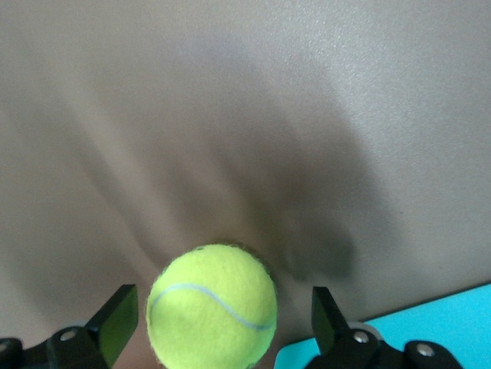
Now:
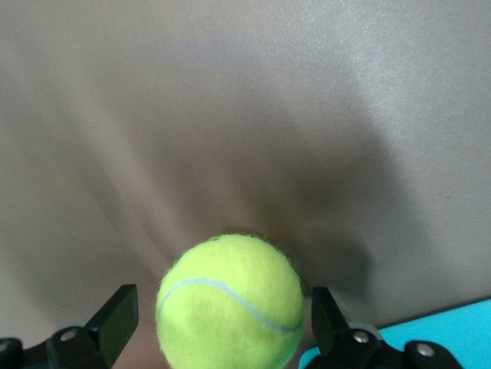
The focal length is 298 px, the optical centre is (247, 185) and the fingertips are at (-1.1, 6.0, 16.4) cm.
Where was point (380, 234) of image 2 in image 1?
[360, 232]
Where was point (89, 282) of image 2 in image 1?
[83, 286]
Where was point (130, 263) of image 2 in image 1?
[122, 268]
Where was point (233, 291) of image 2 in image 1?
[214, 295]
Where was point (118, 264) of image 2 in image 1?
[111, 270]
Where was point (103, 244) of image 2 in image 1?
[97, 250]
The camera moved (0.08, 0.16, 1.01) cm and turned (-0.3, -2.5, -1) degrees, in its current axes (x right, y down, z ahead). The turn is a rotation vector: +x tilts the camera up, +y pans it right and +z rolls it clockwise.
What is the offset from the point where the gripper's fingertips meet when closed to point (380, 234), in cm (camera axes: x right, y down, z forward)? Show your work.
In image 1: (360, 232)
Lens distortion: small
Without the rotation = (360, 232) rotated by (0.3, 2.5, 1) degrees = (374, 233)
Parallax in x = 374 − 380 = -6 px, too small to triangulate
Estimated depth ≈ 14.6 cm
Right of the camera = (x − centre x) × depth ÷ focal length = (380 − 247) × 14.6 ÷ 298 = 6.5 cm
Down from the camera = (y − centre y) × depth ÷ focal length = (234 − 185) × 14.6 ÷ 298 = 2.4 cm
Offset = (right, down, depth) − fingertips = (6.5, 2.4, 14.6) − (-1.1, 6.0, 16.4) = (7.6, -3.6, -1.8) cm
Would closing now pinch that exact spot? no
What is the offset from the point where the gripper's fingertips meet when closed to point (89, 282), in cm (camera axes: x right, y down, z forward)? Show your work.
In image 1: (83, 286)
Lens distortion: small
Without the rotation = (83, 286) rotated by (0.3, 2.5, 1) degrees = (98, 279)
Parallax in x = 98 − 89 = 9 px, too small to triangulate
Estimated depth ≈ 19.2 cm
Right of the camera = (x − centre x) × depth ÷ focal length = (89 − 247) × 19.2 ÷ 298 = -10.2 cm
Down from the camera = (y − centre y) × depth ÷ focal length = (282 − 185) × 19.2 ÷ 298 = 6.2 cm
Offset = (right, down, depth) − fingertips = (-10.2, 6.2, 19.2) − (-1.1, 6.0, 16.4) = (-9.1, 0.2, 2.8) cm
Would closing now pinch that exact spot? no
